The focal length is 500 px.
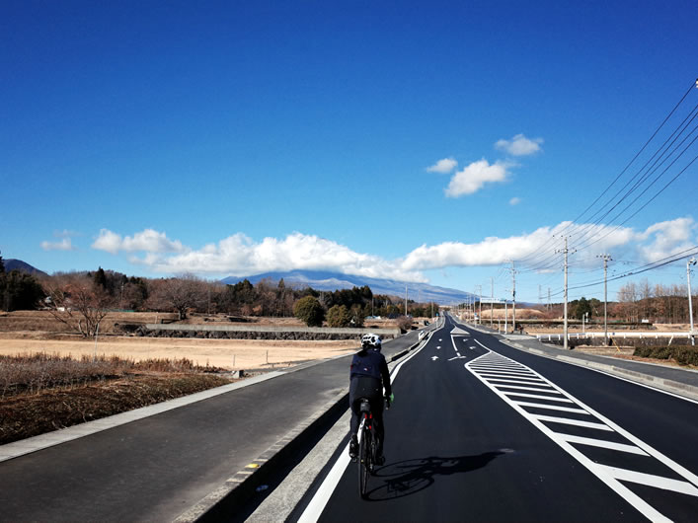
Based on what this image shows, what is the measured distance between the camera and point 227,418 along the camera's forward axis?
9519 millimetres

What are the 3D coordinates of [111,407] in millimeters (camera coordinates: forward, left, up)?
(10259, 4897, -3002)

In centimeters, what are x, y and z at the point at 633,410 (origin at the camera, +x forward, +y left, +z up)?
(1223, -683, -358)

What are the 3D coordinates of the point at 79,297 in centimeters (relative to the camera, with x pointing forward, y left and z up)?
(6633, 3590, -484)

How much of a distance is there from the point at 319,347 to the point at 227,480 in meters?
52.7

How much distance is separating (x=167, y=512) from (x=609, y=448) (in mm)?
6748

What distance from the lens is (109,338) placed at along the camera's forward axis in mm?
62994

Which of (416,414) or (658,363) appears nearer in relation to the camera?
(416,414)

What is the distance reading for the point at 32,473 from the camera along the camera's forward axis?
18.7 feet

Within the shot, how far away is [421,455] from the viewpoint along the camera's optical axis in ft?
24.9

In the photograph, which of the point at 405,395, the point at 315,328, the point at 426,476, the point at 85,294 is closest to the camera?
the point at 426,476

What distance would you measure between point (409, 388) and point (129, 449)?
10795mm

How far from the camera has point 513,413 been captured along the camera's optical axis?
11.2 meters

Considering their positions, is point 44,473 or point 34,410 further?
point 34,410

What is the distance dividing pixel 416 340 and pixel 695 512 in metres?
52.6

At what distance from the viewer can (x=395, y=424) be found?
10.1 m

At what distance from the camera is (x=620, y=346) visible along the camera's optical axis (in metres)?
53.0

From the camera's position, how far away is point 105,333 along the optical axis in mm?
73389

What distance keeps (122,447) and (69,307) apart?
73044 mm

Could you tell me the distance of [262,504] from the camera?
547cm

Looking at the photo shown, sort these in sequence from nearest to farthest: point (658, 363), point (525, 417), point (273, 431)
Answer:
point (273, 431), point (525, 417), point (658, 363)

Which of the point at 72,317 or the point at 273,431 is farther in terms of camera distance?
the point at 72,317

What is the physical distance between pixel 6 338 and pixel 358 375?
63810 mm
